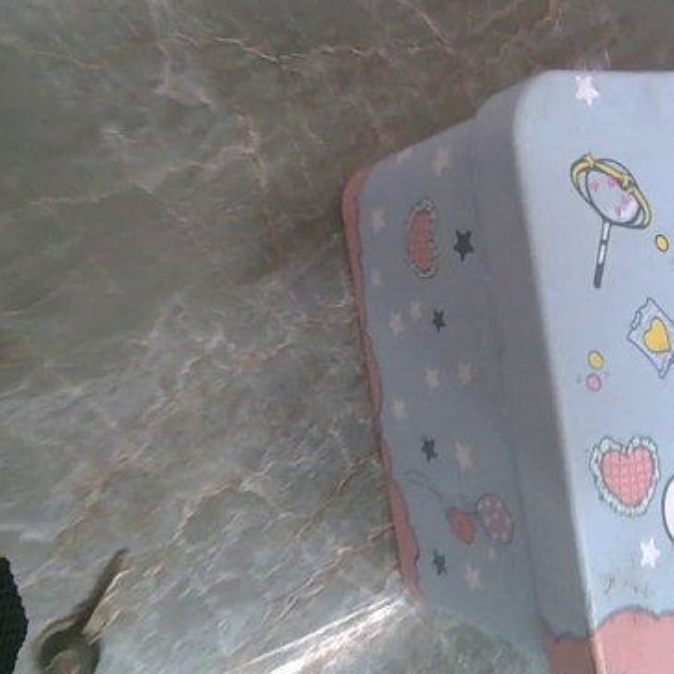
How far is the key at (71, 641) laterally from where the fingertips are? (in cm)

Left: 6.8 centimetres.

How far is the cartoon-printed tin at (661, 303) laterally from where the fingertips are? (in cm)

Right: 5.8 centimetres.

Figure out if the end effector must move up or down in its own image frame to point at the cartoon-printed tin.

Up.

Tell me how much farther the gripper must advance to line up with the key at (71, 641). (in cm)

About 4.3 centimetres.

Determine the axial distance between the fingertips and the cartoon-printed tin. (in cm)

About 6.6 centimetres.

